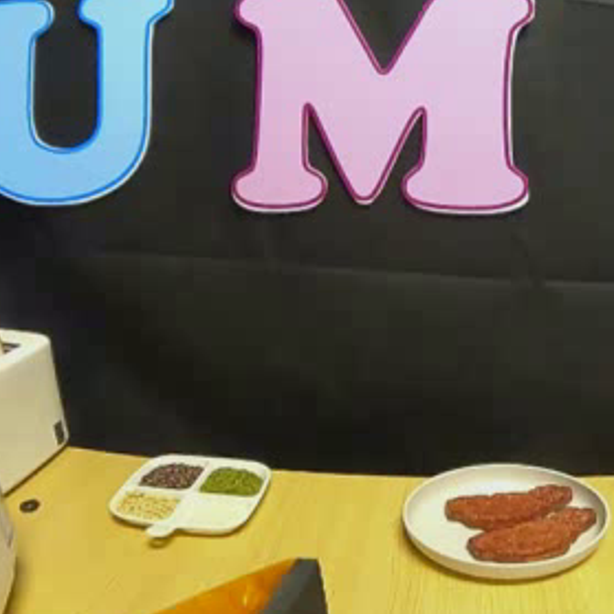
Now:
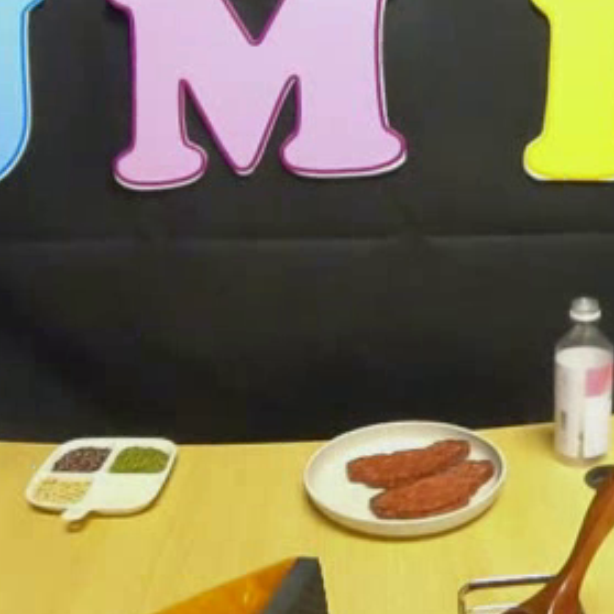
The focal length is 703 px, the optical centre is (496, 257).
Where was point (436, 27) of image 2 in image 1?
[566, 67]
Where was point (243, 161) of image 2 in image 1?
[363, 191]
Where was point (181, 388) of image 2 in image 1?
[282, 414]
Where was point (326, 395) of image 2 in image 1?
[431, 431]
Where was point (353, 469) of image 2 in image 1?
[452, 508]
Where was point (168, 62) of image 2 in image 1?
[294, 85]
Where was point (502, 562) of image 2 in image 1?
[601, 612]
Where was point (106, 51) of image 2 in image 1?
[231, 69]
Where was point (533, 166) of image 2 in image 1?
out of view
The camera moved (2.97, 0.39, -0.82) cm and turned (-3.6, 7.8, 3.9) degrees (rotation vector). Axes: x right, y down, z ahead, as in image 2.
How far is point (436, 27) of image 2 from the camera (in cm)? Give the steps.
Same point in image 1: (566, 67)
Lens distortion: too large to triangulate
Estimated depth ≈ 82.9 cm
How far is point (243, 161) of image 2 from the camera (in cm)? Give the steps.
Same point in image 1: (363, 191)
Lens distortion: too large to triangulate
Estimated depth ≈ 80.0 cm
